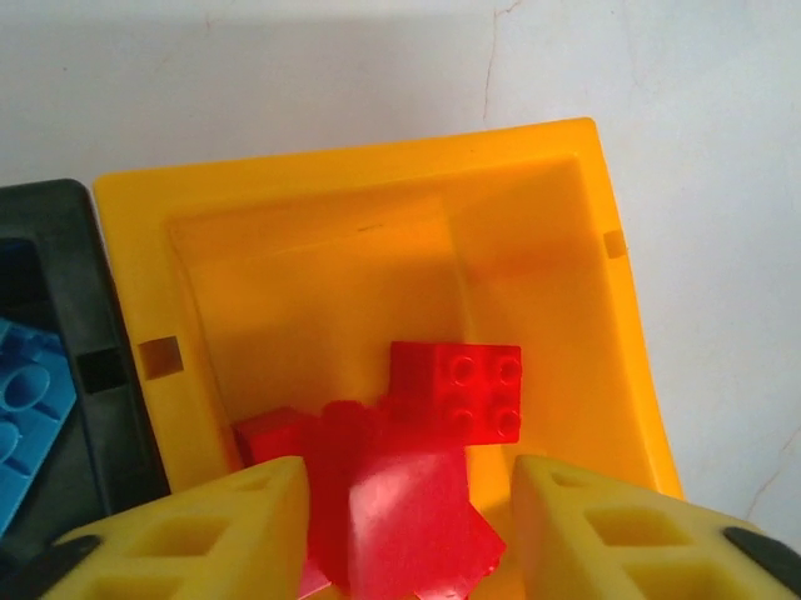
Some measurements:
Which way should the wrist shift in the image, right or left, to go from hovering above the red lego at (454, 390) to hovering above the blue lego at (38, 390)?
left
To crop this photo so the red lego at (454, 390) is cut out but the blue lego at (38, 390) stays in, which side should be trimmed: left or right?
right
